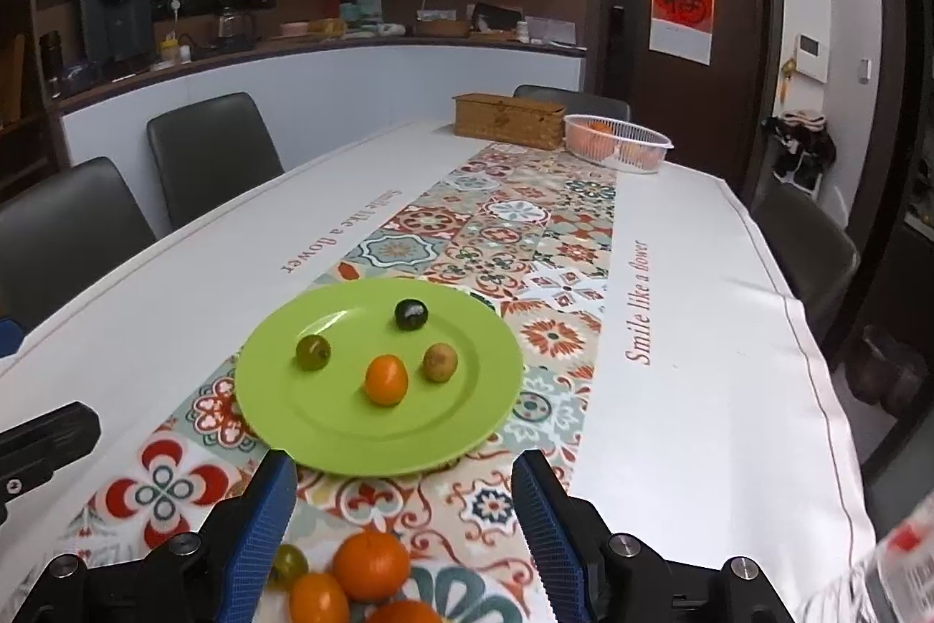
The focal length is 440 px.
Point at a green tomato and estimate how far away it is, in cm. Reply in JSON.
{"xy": [291, 564], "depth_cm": 20.4}
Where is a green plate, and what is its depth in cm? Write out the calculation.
Position in the image: (319, 415)
Edges: (235, 377), (521, 377)
Size in the image = 521 − 235 = 286 px
True size ≈ 21.4 cm
Distance from the camera = focal length × true size / size in the image = 440 × 21.4 / 286 = 32.9 cm
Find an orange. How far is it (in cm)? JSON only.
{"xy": [370, 560], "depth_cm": 19.7}
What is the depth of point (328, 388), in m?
0.331
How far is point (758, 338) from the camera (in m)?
0.377
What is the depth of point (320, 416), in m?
0.308
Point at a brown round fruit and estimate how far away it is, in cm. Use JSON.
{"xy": [439, 363], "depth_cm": 32.3}
